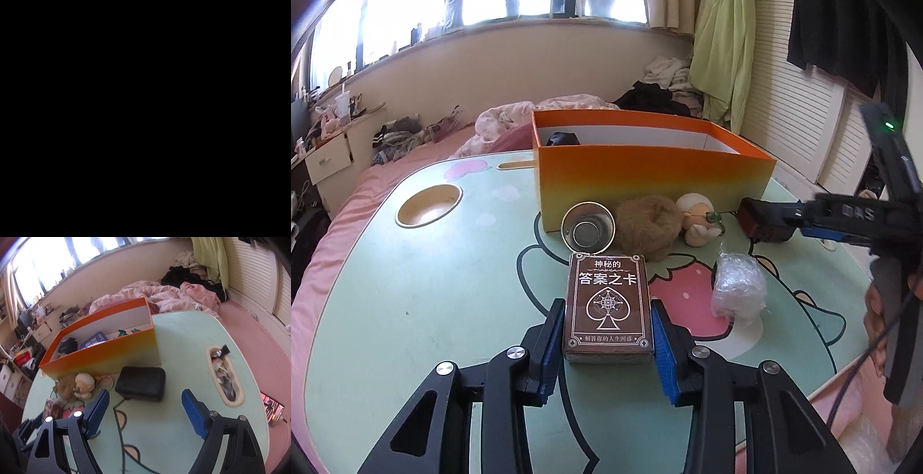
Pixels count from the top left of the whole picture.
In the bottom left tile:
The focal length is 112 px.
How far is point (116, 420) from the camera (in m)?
0.146
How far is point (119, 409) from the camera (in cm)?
15.7
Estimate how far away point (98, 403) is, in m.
0.086
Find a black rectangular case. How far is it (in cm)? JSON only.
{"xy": [141, 382], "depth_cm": 15.3}
